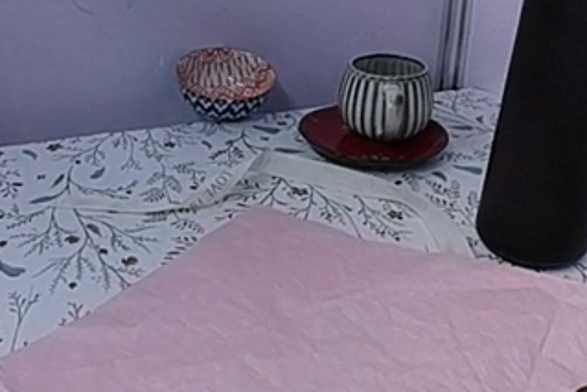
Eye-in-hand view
After turning this image a quarter turn counterclockwise, is the black vase above or below the mug?
A: above
B: below
A
From the camera's view, which of right or left makes the statement 'the black vase lies to the ___ of the mug' true?
A: left
B: right
B
Of the statements the black vase is nearer or the mug is nearer, regarding closeness to the lens, which one is an error?
A: the black vase is nearer
B: the mug is nearer
B
